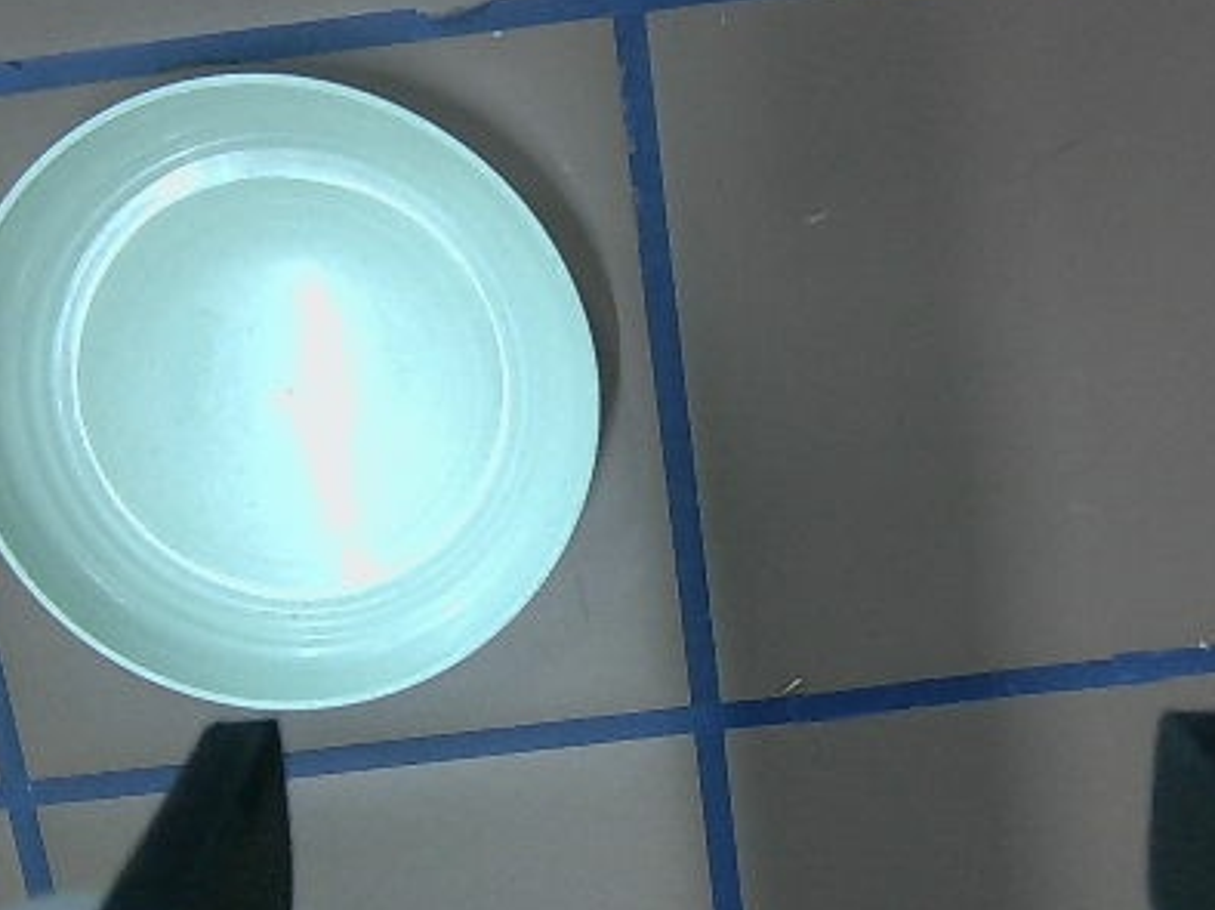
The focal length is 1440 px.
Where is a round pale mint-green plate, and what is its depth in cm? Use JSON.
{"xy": [269, 377], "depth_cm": 45.5}
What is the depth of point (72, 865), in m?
0.504
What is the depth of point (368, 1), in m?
0.437
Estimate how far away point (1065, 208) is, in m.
0.449
